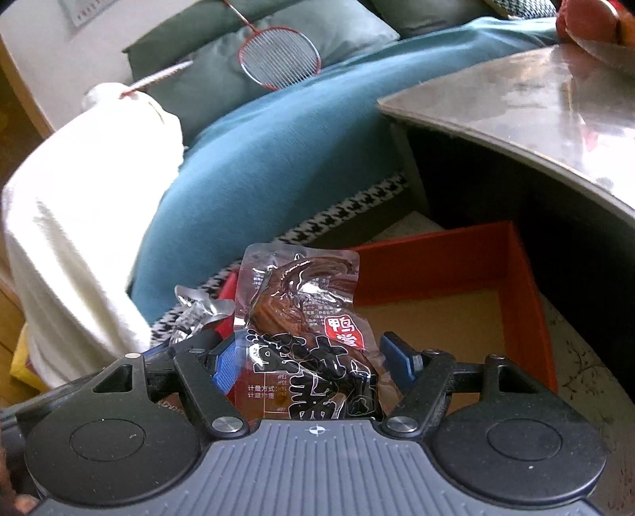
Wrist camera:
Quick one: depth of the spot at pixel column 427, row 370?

Seen from the camera, the spot at pixel column 427, row 370 lies at a depth of 8.0 centimeters.

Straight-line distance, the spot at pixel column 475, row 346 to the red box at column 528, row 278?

The real-world distance between the spot at pixel column 475, row 346 and the red box at column 528, row 278 is approximately 7.1 centimeters.

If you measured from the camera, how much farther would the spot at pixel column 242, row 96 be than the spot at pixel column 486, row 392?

Taking the spot at pixel column 486, row 392 as the reference, the spot at pixel column 242, row 96 is farther away by 55.1 centimeters.

